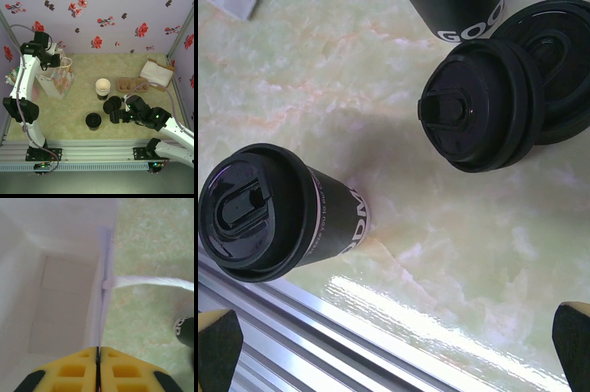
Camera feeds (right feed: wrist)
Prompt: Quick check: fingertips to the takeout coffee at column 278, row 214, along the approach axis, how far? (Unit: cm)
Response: 8.7 centimetres ahead.

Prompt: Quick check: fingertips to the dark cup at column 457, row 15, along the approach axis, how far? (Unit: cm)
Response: 19.0 centimetres ahead.

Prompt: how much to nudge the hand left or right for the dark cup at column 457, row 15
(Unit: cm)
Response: From here, 4.6 centimetres right.

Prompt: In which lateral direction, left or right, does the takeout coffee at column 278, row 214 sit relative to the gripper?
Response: Left.

